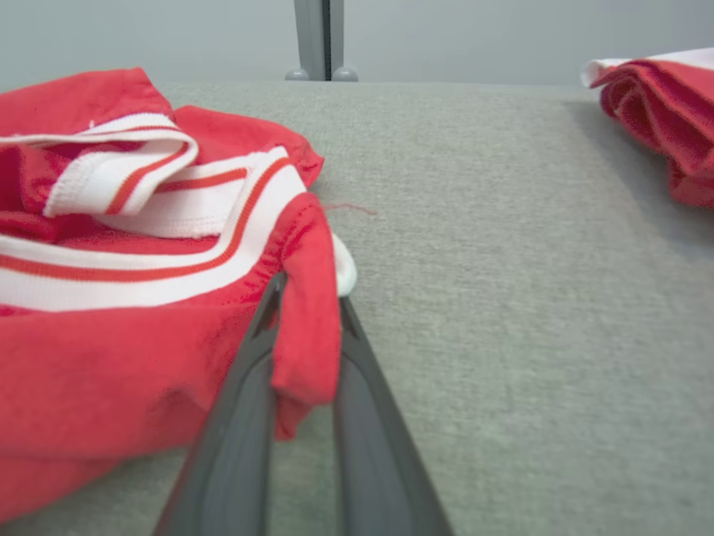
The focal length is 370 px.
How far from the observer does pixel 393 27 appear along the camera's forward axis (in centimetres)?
46.0

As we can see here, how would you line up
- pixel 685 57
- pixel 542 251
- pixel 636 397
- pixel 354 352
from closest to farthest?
pixel 354 352 → pixel 636 397 → pixel 542 251 → pixel 685 57

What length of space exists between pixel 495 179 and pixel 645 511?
131 mm

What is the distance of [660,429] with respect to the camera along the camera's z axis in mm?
112

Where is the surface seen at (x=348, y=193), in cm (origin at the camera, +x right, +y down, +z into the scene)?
(-0.5, -3.4, 16.6)

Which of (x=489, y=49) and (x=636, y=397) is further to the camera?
(x=489, y=49)

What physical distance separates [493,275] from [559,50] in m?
0.468

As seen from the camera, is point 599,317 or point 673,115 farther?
point 673,115

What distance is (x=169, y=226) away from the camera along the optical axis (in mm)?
121

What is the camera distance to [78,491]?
0.090m

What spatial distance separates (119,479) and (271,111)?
20.2cm

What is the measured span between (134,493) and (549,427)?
11.8 cm

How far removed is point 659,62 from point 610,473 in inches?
6.92

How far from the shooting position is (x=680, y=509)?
0.101m

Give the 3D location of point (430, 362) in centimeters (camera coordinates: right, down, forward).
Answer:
(2.2, 3.0, 11.9)

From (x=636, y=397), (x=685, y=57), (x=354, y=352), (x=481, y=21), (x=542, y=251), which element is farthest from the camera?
(x=481, y=21)

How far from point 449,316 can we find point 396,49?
18.29 inches

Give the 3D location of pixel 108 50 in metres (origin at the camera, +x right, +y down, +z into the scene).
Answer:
(-0.373, -0.329, 0.488)

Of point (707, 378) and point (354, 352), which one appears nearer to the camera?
point (354, 352)

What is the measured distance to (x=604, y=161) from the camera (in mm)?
191

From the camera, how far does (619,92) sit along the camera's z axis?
0.667 feet

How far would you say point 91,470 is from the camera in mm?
82

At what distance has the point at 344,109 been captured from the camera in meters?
0.221
